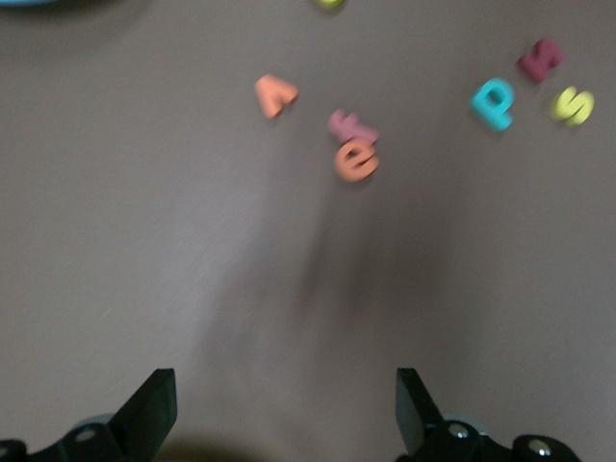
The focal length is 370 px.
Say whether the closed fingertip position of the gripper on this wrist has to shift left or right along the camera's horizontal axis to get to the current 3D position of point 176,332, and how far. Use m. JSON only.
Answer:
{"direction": "left", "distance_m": 0.079}

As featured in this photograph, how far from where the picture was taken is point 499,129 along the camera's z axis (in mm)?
262

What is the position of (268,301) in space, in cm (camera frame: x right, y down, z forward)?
(-2.9, 4.5, 25.1)

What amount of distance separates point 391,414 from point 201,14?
0.300m

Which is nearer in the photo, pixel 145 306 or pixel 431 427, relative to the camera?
pixel 431 427

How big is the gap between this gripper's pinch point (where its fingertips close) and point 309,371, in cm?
9.3

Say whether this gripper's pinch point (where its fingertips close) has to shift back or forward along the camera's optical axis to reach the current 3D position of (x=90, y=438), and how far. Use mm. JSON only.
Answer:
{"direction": "back", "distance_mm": 63}

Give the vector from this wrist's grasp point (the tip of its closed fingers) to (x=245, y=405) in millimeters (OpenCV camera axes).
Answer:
(-33, 52, 85)

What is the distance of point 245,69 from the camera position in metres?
0.250

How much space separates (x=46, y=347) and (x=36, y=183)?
108 millimetres

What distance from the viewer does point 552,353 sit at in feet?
0.864

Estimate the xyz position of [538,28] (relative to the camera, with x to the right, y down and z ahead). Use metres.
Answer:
(0.163, -0.148, 0.265)

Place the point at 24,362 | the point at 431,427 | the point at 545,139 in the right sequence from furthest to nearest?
the point at 545,139 → the point at 24,362 → the point at 431,427

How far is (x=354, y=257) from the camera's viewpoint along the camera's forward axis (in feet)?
0.835

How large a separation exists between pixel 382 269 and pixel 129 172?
181mm

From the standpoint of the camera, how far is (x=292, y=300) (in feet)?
0.825

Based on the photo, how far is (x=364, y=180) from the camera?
255 millimetres

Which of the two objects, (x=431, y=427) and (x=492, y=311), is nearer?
(x=431, y=427)

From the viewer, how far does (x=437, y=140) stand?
0.851 ft

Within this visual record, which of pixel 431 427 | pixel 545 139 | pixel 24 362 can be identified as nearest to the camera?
pixel 431 427

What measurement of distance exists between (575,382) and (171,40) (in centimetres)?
36.7

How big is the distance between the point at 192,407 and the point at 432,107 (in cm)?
26.2

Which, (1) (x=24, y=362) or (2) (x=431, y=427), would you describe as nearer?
(2) (x=431, y=427)

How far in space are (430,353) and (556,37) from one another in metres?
0.244

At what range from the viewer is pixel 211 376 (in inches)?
9.75

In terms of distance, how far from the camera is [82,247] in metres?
0.243

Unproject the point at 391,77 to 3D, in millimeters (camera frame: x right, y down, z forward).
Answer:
(56, -109, 257)
